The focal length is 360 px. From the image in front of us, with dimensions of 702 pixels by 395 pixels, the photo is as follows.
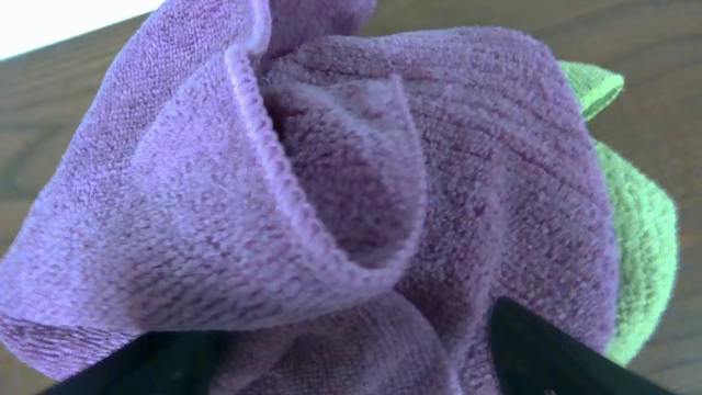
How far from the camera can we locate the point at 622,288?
11.4 cm

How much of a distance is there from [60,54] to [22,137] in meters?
0.060

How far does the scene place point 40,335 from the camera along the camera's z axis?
84 mm

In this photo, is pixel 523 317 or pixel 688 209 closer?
pixel 523 317

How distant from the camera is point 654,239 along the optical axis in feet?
0.392

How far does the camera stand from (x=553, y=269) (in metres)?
0.103

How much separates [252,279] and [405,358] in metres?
0.052

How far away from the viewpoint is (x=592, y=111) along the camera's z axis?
0.126 m

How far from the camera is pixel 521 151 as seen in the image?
105 mm

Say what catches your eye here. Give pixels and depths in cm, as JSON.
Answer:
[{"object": "green cloth", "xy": [635, 252], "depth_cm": 11.7}]

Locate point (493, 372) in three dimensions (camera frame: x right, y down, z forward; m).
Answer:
(0.041, 0.049, 0.099)

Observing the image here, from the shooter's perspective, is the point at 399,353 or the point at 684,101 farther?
the point at 684,101

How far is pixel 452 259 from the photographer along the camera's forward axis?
0.325ft

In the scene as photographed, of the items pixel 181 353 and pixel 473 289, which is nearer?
pixel 181 353

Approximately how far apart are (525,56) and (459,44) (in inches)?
0.86

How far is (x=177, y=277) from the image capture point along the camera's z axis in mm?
64

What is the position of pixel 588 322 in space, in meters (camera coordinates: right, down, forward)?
(0.069, 0.036, 0.102)
